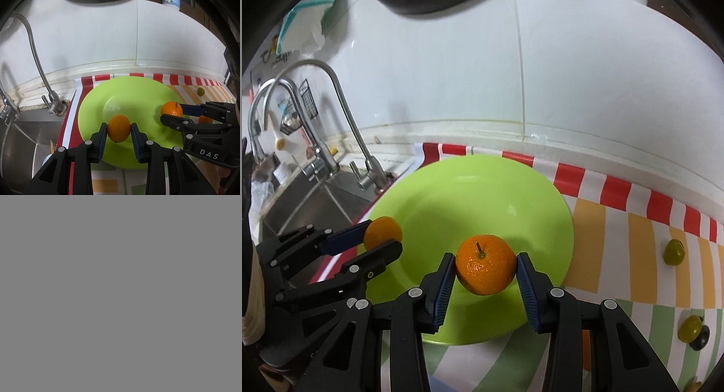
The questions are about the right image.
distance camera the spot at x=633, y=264 Approx. 13.3 centimetres
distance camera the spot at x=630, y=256 Approx. 13.9 centimetres
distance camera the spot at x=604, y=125 Approx. 16.6 centimetres
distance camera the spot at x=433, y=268 Approx. 15.7 centimetres
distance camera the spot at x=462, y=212 Approx. 19.8 centimetres
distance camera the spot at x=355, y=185 Approx. 31.3 centimetres
